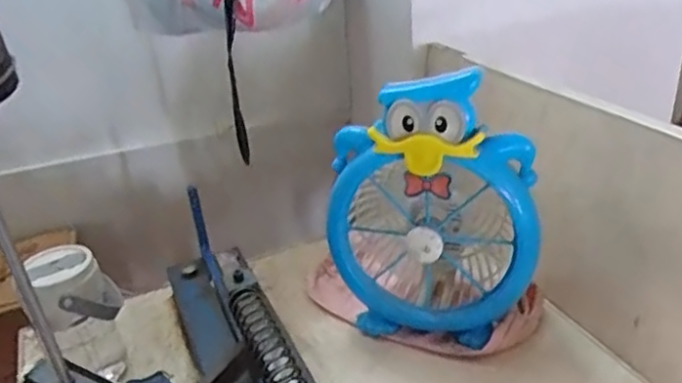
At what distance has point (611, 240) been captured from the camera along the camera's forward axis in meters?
0.653

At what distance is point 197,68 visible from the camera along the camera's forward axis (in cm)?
103.7

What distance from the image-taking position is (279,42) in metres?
1.131

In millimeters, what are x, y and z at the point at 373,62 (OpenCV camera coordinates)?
(57, -225, 1104)

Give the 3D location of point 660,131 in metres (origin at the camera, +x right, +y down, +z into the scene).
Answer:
(0.279, -0.052, 0.555)

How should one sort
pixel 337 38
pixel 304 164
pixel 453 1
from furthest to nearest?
pixel 304 164 > pixel 337 38 > pixel 453 1

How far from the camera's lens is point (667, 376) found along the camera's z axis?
0.642m

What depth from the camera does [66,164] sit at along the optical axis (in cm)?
125.2

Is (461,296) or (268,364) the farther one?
(461,296)

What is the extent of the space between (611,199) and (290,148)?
800 millimetres

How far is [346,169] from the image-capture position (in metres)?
0.690

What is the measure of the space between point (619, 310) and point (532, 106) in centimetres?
24.1

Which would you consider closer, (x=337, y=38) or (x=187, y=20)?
(x=187, y=20)

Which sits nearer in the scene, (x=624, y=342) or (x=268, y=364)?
(x=268, y=364)

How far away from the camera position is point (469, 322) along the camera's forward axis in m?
0.719

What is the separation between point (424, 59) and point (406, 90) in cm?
29.9

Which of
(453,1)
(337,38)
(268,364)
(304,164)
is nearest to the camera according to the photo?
(268,364)

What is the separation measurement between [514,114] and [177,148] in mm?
637

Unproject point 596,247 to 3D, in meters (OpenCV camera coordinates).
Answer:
(0.272, 0.060, 0.678)

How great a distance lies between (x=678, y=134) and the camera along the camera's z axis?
54.6 cm

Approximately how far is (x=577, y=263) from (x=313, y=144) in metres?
0.726

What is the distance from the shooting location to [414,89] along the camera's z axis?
0.629 meters

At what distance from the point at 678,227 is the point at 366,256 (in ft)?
1.194
